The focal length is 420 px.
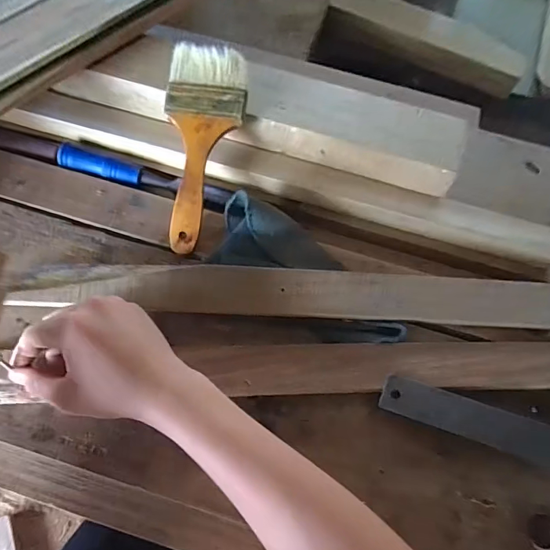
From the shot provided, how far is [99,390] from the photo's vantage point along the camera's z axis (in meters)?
0.257

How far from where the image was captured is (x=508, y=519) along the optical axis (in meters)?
0.307

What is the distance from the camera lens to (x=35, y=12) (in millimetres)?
415

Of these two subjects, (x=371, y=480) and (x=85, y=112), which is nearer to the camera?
(x=371, y=480)

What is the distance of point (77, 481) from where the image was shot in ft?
0.941

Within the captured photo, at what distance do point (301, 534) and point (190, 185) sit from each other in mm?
300

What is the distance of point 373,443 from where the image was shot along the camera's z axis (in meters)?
0.322

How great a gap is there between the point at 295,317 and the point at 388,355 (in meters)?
0.082

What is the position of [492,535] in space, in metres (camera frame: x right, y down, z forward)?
(0.160, 0.194, 0.301)

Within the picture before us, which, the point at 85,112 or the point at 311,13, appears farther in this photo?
the point at 311,13

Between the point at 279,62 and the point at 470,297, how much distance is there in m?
0.435

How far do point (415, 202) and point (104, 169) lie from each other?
1.023 ft

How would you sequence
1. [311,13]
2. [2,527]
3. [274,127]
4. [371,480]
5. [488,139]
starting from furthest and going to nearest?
[2,527] → [311,13] → [488,139] → [274,127] → [371,480]

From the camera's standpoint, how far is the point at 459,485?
1.029ft

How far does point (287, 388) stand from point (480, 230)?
25.1 centimetres

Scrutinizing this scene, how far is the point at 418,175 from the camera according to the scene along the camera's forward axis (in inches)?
16.51

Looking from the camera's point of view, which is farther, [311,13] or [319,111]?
[311,13]

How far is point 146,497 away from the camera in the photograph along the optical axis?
0.932 ft

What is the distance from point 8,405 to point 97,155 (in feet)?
0.863

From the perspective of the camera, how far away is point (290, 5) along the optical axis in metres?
0.660

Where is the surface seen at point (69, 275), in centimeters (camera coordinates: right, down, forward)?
(-17.7, 0.2, 34.2)

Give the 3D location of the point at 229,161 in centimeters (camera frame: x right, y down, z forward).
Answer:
(-4.8, -10.8, 43.0)

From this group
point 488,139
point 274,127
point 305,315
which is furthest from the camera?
point 488,139
